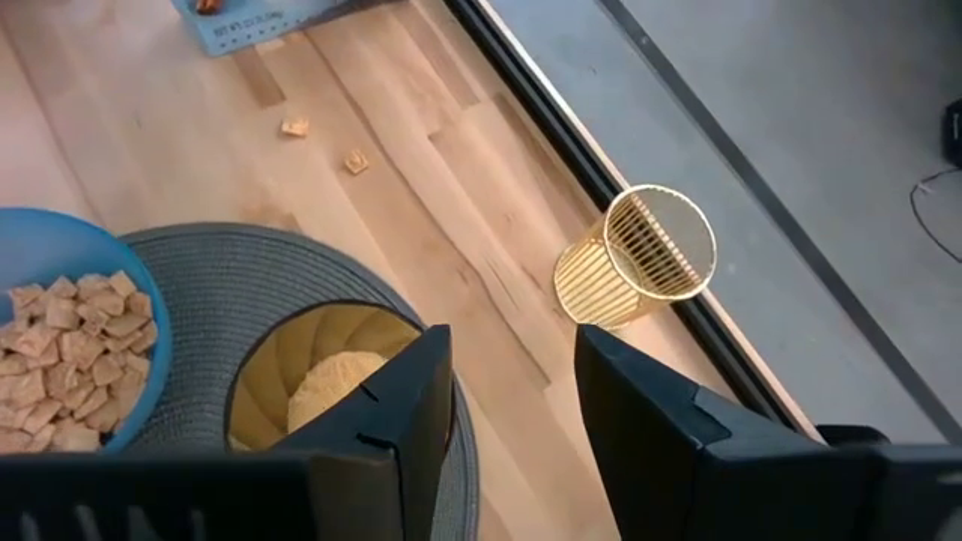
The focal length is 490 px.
gripper approach distance the blue basket near (x=54, y=247): 20 cm
